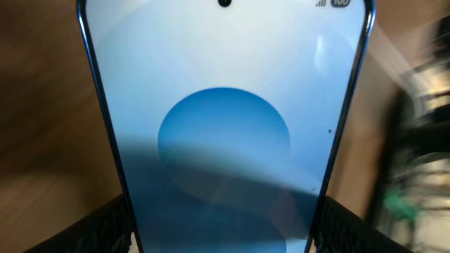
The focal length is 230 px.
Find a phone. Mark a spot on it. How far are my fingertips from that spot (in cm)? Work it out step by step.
Where the fingertips would meet: pixel (224, 207), depth: about 9.5 cm
Phone: pixel (226, 74), depth: about 7.1 cm
Forward = object depth - fingertip depth = 7.1 - 9.5 = -2.4 cm
Right of the fingertips: about 0.1 cm
Down from the fingertips: about -5.0 cm
Straight-line distance = sqrt(forward^2 + right^2 + down^2) = sqrt((-2.4)^2 + 0.1^2 + (-5.0)^2) = 5.5 cm
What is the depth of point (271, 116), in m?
0.08
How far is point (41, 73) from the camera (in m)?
0.18
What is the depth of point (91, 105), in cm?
19.9
